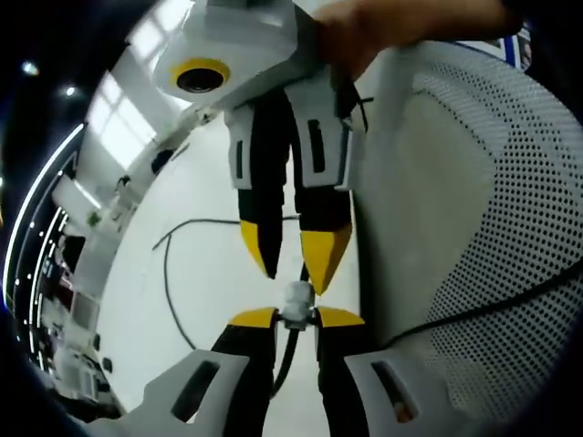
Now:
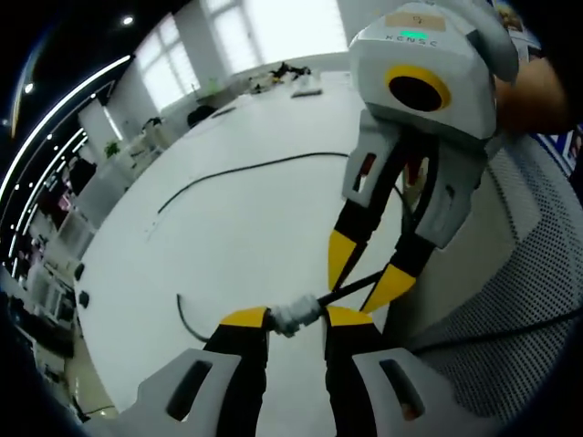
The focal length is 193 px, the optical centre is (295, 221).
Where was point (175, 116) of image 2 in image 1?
[141, 169]
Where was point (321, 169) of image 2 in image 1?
hidden
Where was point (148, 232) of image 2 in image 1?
[143, 284]
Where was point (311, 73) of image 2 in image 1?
hidden
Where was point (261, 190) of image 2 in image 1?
[224, 213]
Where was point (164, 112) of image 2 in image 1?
[131, 168]
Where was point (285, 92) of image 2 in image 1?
hidden
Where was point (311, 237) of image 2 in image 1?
hidden
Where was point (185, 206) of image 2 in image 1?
[167, 250]
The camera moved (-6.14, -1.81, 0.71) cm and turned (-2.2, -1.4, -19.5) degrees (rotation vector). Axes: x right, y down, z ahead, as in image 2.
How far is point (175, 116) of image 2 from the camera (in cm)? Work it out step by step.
In image 1: (141, 169)
Lens distortion: too large to triangulate
Depth by eye: about 132.4 cm
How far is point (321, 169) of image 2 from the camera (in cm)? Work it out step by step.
In image 1: hidden, so can't triangulate
Depth by eye: about 42.2 cm
